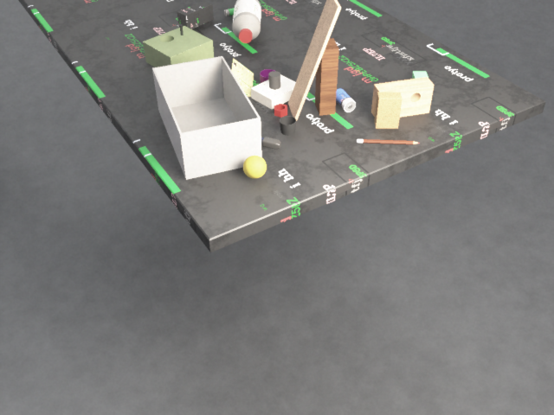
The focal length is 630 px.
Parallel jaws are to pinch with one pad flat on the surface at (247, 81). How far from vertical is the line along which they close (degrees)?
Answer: 41°.
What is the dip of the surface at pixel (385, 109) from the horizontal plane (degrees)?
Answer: 90°.
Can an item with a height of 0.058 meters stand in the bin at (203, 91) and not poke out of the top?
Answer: Yes.
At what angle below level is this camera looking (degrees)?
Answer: 41°.
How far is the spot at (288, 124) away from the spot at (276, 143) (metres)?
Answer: 0.050 meters.
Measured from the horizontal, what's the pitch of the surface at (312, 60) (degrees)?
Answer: 72°.
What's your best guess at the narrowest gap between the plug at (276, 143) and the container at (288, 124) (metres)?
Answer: 0.033 meters.
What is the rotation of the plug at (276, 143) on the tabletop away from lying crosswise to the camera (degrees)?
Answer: 22°.
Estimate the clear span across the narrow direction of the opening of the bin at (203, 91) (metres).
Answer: 0.131 meters.
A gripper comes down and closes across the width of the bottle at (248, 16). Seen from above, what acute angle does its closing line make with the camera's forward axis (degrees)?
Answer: 90°.
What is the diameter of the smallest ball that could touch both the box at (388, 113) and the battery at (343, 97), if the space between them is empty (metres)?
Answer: 0.052 meters.
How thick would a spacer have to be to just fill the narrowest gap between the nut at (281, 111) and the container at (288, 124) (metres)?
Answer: 0.036 meters.
